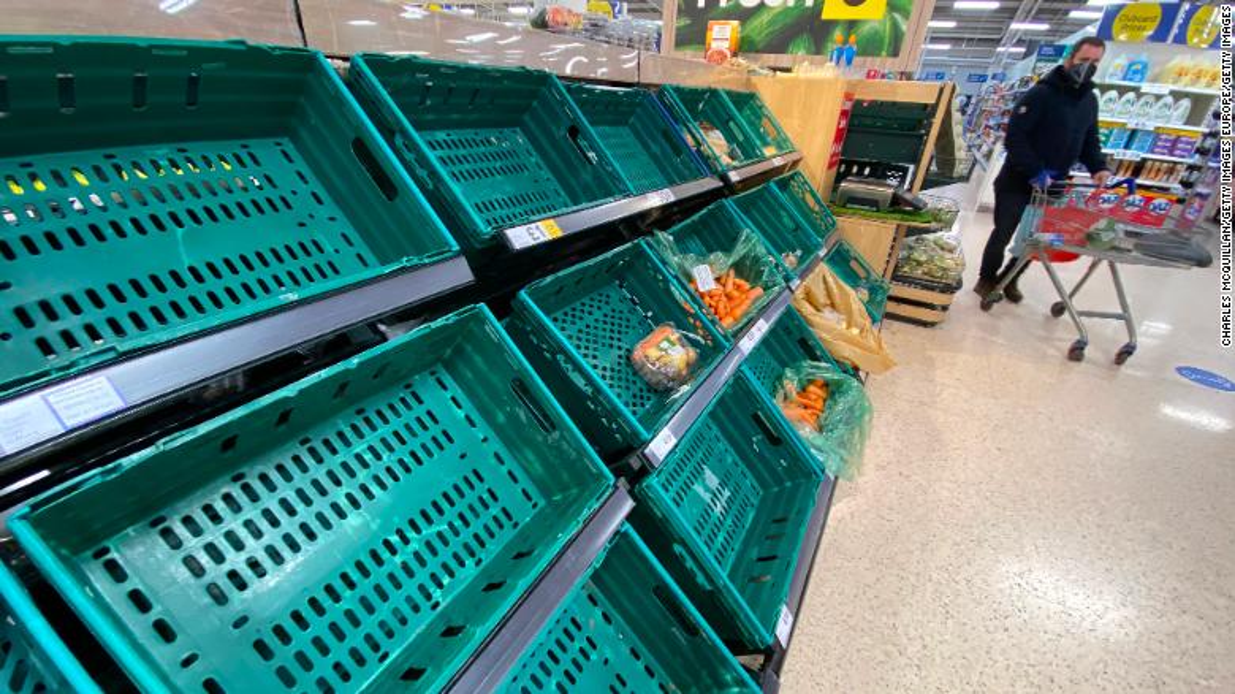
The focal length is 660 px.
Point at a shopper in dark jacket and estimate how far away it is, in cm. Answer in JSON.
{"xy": [1044, 151], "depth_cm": 366.0}
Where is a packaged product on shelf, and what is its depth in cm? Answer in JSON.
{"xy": [827, 414], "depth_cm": 217.4}
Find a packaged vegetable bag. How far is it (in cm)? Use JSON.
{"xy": [725, 276], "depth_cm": 211.8}
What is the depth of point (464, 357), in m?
1.187
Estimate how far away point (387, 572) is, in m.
0.994
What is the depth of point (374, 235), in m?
1.108
